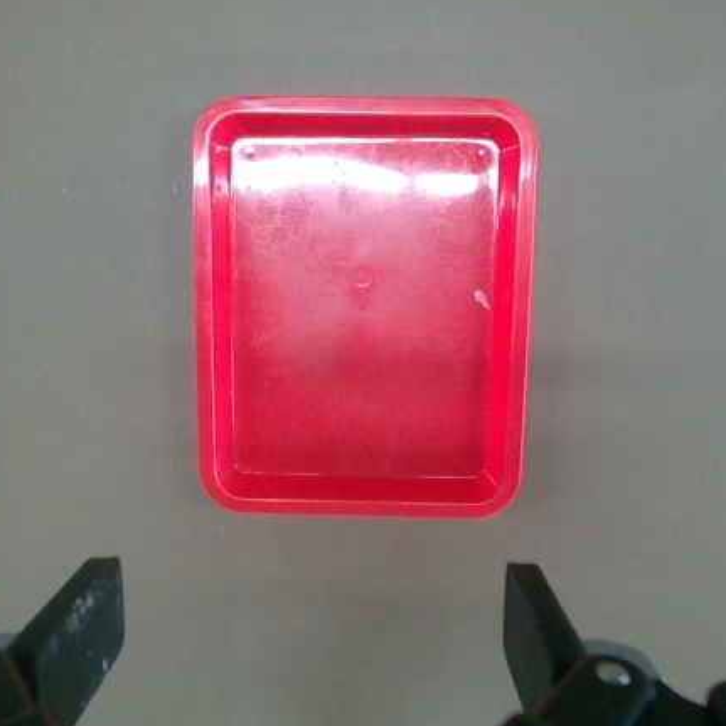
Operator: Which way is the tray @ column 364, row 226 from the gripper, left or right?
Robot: right
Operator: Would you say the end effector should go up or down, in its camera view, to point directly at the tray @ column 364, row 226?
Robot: up
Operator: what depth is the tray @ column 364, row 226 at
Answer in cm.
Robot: about 53 cm
